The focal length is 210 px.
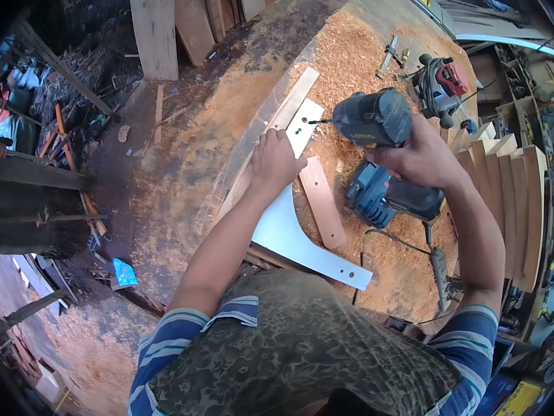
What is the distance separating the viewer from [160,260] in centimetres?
123.3

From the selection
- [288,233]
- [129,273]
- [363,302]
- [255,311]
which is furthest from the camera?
[129,273]

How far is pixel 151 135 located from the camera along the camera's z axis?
118.5 cm

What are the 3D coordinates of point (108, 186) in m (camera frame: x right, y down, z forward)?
(-1.176, -0.141, 1.131)

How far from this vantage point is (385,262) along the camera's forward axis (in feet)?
1.834

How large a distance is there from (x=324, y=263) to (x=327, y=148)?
0.287 m

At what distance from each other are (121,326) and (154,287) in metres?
0.559

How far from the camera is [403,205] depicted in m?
0.311

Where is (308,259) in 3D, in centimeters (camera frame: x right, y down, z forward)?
(6.7, 11.1, 44.8)

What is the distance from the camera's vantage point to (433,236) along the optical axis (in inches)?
22.50

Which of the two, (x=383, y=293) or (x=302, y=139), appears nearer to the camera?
(x=302, y=139)

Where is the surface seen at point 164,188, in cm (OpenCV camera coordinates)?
(-71.4, -11.7, 121.4)

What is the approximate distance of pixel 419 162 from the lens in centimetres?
19.7

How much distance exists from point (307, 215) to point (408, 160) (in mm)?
326

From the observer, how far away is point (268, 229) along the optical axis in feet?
1.421

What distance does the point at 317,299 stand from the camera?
32.9 centimetres

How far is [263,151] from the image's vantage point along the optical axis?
1.327ft

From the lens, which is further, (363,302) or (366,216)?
(363,302)

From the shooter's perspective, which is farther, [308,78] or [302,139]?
[308,78]

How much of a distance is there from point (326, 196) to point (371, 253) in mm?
224

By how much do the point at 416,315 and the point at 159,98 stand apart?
6.173ft

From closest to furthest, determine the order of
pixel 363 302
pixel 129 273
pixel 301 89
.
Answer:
1. pixel 301 89
2. pixel 363 302
3. pixel 129 273

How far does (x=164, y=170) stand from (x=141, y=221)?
1.196 ft
